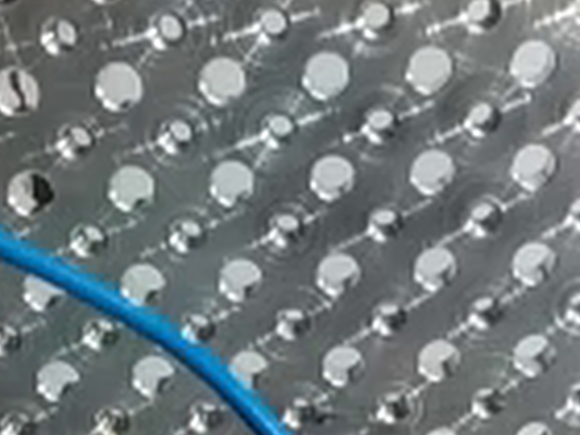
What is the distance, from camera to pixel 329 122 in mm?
247

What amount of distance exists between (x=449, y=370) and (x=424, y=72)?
0.062m

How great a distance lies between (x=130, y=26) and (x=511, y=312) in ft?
0.311

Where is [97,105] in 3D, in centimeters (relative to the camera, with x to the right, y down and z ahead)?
(-3.7, -2.1, 24.7)

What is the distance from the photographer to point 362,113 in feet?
0.808

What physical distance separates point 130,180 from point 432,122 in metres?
0.061

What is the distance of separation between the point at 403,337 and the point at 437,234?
0.076 feet

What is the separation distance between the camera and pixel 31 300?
25.7cm

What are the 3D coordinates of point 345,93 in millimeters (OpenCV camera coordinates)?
(11, -24, 245)

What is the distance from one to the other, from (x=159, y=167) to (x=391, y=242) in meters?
0.049

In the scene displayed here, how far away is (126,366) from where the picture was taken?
0.853ft

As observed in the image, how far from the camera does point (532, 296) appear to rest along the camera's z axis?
254mm

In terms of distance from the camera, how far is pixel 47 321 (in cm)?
25.8

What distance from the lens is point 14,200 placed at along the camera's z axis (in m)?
0.252

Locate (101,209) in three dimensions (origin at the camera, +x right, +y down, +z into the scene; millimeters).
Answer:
(-38, -1, 252)

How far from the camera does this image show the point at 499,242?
0.252 metres

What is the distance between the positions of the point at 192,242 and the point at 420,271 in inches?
1.84

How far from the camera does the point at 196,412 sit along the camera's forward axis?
0.263 metres
